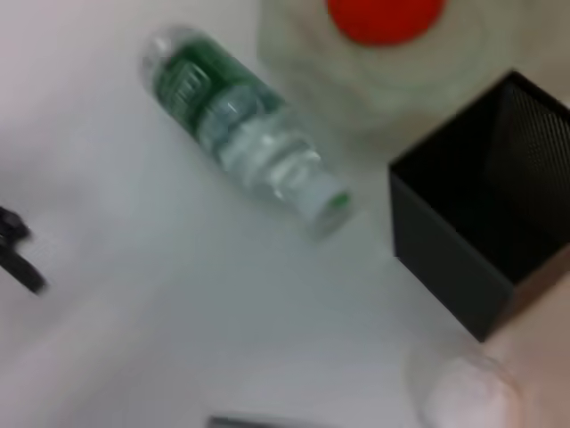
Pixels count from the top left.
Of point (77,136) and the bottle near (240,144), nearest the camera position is the bottle near (240,144).
